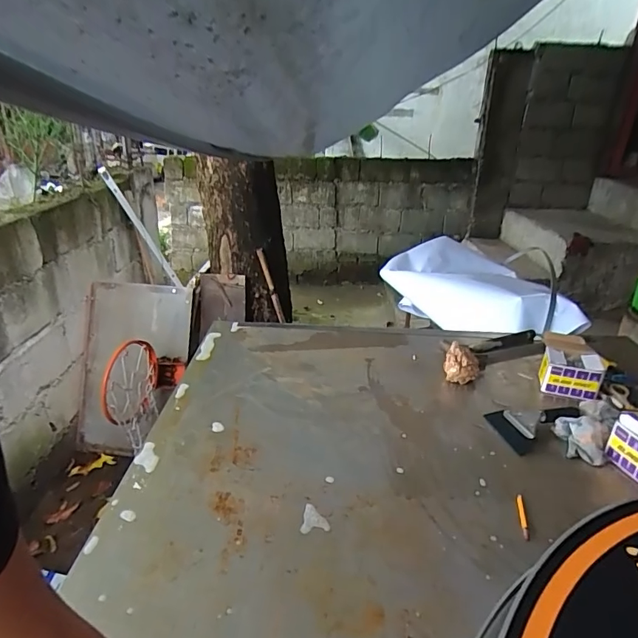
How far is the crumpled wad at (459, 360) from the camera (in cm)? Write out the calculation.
Opposite edges: (458, 342), (458, 384)
True span across the view: about 10.1 cm
Apparent span = 384 - 342 = 42 px
Focal length: about 450 px
Distance = focal length * true span / apparent span = 450 * 10.1 / 42 = 108.2 cm
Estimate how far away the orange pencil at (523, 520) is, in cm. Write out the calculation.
Opposite edges: (518, 494), (527, 540)
True span across the view: about 7.3 cm
Apparent span = sqrt((527 - 518)^2 + (540 - 494)^2) = 47 px
Distance = focal length * true span / apparent span = 450 * 7.3 / 47 = 69.9 cm
